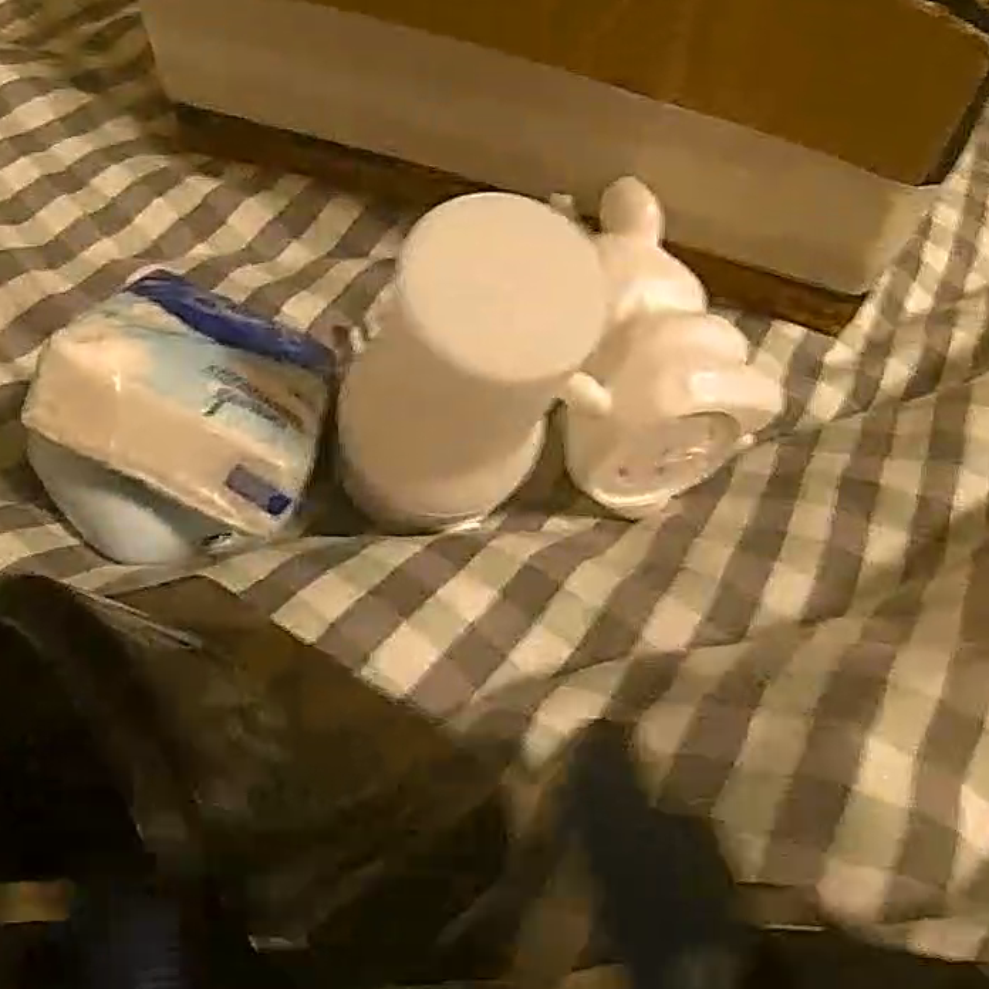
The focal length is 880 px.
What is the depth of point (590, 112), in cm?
19.0
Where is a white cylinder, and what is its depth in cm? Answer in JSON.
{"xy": [478, 367], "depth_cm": 12.5}
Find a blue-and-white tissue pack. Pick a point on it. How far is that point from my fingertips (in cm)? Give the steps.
Where the fingertips would meet: pixel (412, 752), depth ≈ 12.9 cm
Blue-and-white tissue pack: pixel (179, 411), depth ≈ 15.1 cm
Ahead = object depth - fingertip depth = 15.1 - 12.9 = 2.2 cm
Right of the fingertips ≈ -4.1 cm
Down from the fingertips ≈ -5.4 cm
Total distance = √(ahead² + right² + down²) = √(2.2² + (-4.1)² + (-5.4)²) = 7.1 cm
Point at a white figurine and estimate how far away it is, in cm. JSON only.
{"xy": [654, 353], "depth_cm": 17.7}
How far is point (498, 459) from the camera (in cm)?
16.2
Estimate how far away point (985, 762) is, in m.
0.112
